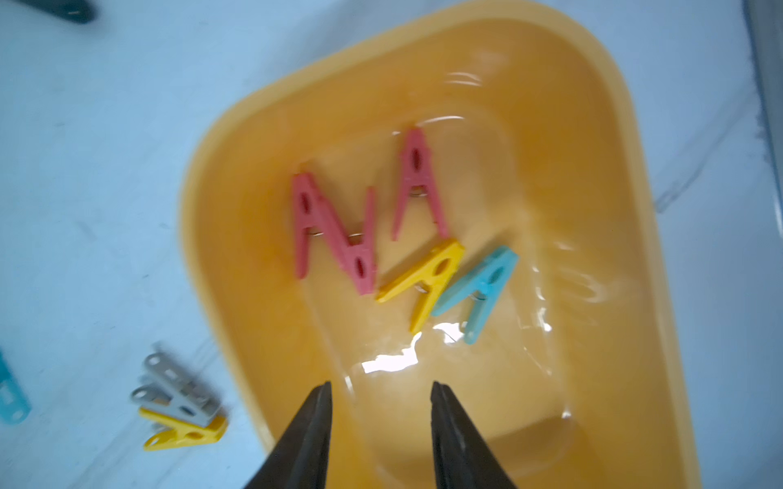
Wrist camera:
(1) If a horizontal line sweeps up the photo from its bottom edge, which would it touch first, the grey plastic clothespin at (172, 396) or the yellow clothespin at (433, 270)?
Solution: the grey plastic clothespin
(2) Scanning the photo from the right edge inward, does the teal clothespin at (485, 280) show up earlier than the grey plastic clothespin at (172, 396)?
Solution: yes
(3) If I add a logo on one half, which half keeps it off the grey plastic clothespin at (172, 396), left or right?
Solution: right
